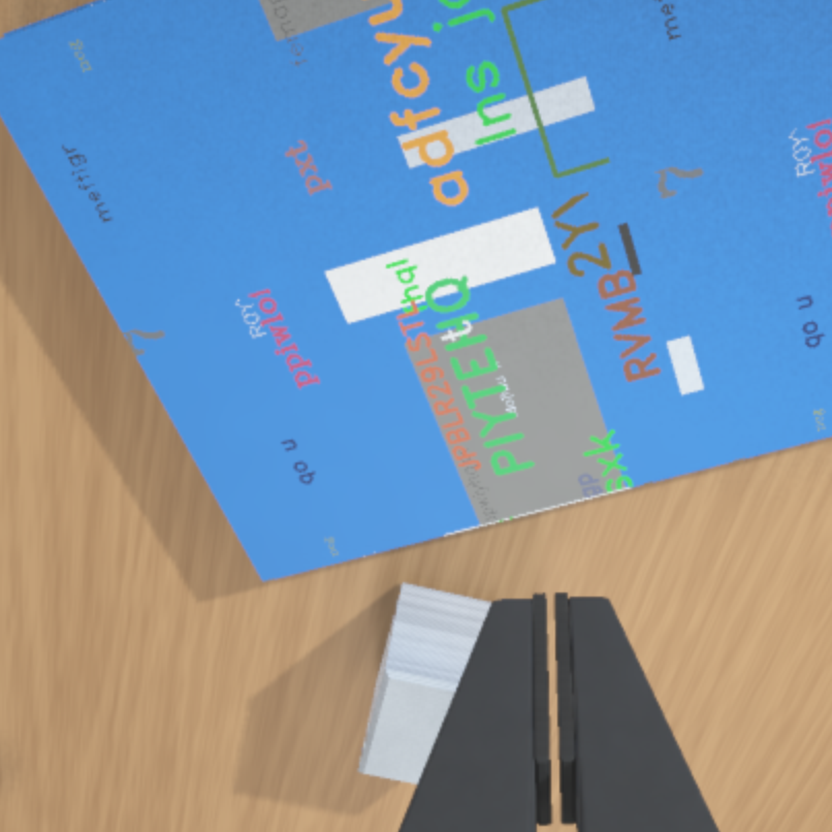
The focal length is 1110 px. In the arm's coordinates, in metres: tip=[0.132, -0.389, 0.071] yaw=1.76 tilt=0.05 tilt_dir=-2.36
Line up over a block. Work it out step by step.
Block: at (418, 678)
Going straight down, the gripper lands at: (555, 336)
Offset right in the image ≈ -0.032 m
Offset up in the image ≈ -0.077 m
Image right, in the arm's axes = (cos(yaw), sin(yaw)) = (cos(1.76), sin(1.76)) = (-0.188, 0.982)
Image up, in the arm's axes = (-sin(yaw), cos(yaw)) = (-0.982, -0.188)
Move = offset right × image right + offset up × image up = -0.032 × (-0.188, 0.982) + (-0.077) × (-0.982, -0.188) = (0.082, -0.017) m
Goal = tip + move = (0.132, -0.389) + (0.082, -0.017) = (0.214, -0.406) m
Distance to move = √(0.082² + (-0.017)²) = 0.084 m
Lined up before the move (within 0.02 m)? 0.084 ≥ 0.02, so no
